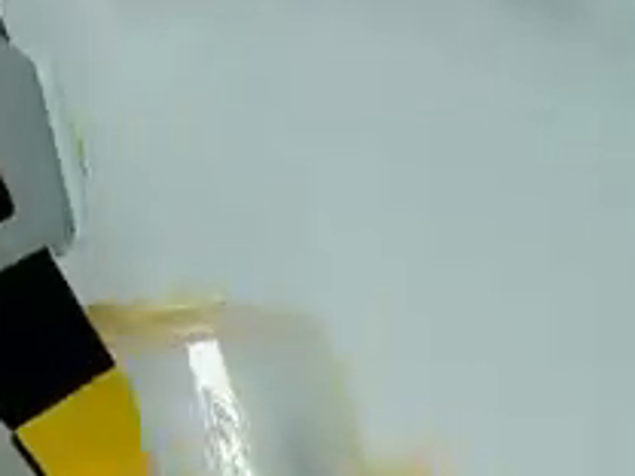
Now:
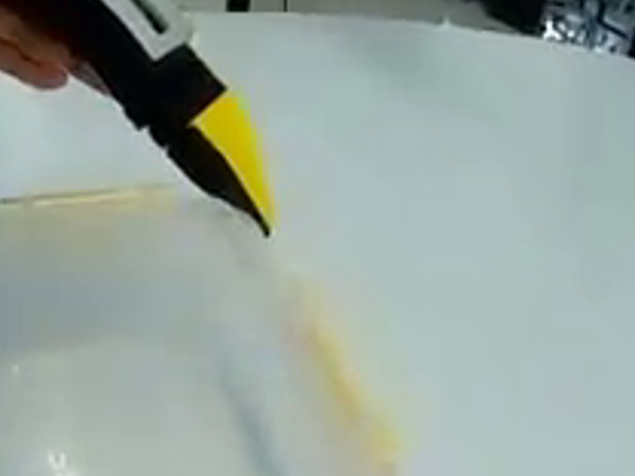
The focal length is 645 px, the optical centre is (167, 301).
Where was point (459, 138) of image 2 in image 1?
[615, 92]
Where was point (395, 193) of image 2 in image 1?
[541, 180]
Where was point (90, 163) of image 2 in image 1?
[182, 142]
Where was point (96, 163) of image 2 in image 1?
[189, 142]
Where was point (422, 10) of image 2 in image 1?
out of view
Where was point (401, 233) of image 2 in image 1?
[546, 243]
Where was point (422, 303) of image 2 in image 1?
[562, 353]
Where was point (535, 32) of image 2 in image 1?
out of view
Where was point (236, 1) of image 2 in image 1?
out of view
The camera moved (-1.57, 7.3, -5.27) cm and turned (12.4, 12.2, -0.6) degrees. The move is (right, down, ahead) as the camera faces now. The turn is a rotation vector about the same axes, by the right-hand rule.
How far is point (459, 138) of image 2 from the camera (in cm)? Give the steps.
In image 1: (615, 92)
Lens distortion: too large to triangulate
Depth ≈ 45.1 cm
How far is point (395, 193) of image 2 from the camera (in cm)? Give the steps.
In image 1: (541, 180)
Lens distortion: too large to triangulate
Depth ≈ 37.7 cm
